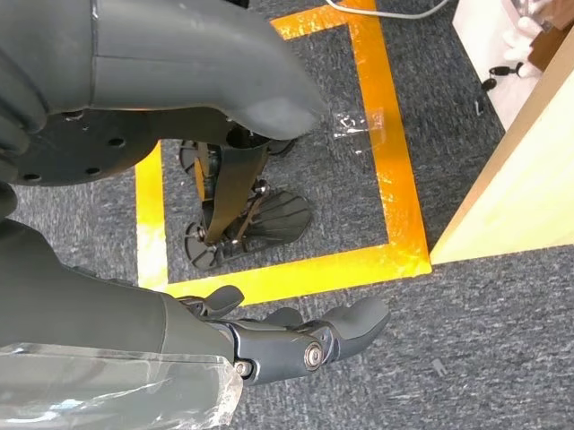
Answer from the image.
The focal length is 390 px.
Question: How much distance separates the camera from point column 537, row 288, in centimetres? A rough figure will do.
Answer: Maybe 63 cm.

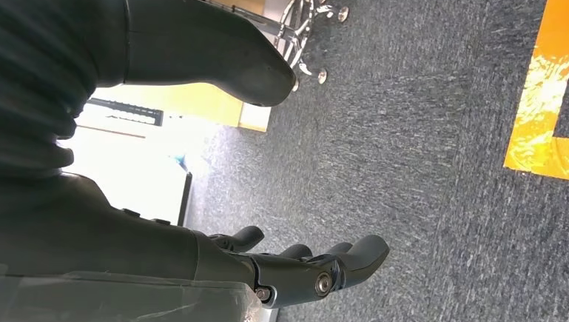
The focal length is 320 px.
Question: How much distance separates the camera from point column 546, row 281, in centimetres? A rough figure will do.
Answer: Maybe 48 cm.

